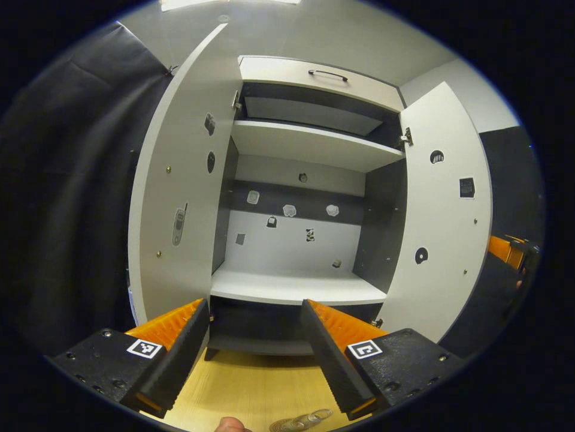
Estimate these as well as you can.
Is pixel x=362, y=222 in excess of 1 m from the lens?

nope

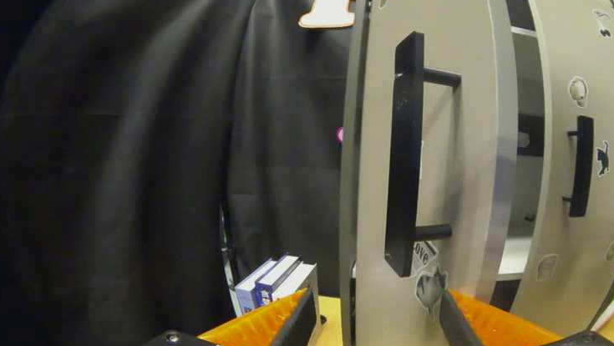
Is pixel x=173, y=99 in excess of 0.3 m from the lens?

yep

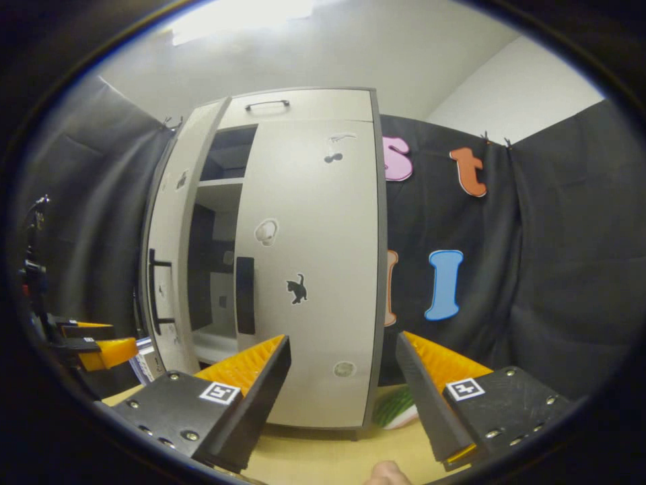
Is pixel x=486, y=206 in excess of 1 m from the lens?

nope

